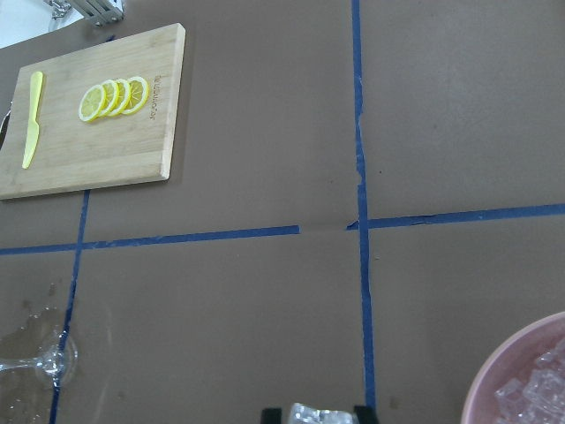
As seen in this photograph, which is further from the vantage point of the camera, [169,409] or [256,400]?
[169,409]

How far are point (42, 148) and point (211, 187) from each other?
30.9 cm

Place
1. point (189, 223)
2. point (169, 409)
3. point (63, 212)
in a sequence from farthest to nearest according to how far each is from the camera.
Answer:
1. point (63, 212)
2. point (189, 223)
3. point (169, 409)

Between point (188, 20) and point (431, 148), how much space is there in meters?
0.417

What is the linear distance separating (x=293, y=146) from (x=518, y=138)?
23.9cm

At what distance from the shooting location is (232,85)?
554mm

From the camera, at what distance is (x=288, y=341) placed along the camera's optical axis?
1.416 ft

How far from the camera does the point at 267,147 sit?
507 millimetres

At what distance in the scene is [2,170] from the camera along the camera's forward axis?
0.651 m

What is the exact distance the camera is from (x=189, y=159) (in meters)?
0.545

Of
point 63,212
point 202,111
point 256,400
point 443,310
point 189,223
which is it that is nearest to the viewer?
point 443,310

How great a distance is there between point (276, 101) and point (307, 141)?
0.248 ft

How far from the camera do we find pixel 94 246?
56.1cm

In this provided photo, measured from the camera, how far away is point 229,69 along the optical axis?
563mm

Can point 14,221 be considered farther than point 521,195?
Yes

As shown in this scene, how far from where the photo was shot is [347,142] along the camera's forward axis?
1.543ft

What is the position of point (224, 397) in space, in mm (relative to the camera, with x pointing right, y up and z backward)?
(-63, -201, -439)

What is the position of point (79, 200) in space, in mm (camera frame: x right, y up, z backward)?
(-297, 16, -595)

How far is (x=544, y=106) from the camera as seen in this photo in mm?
405

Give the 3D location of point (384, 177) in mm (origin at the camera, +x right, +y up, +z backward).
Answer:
(110, 37, -443)

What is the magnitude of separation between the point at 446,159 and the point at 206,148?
0.973ft

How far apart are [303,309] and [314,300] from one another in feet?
0.051

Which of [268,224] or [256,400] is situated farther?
[268,224]
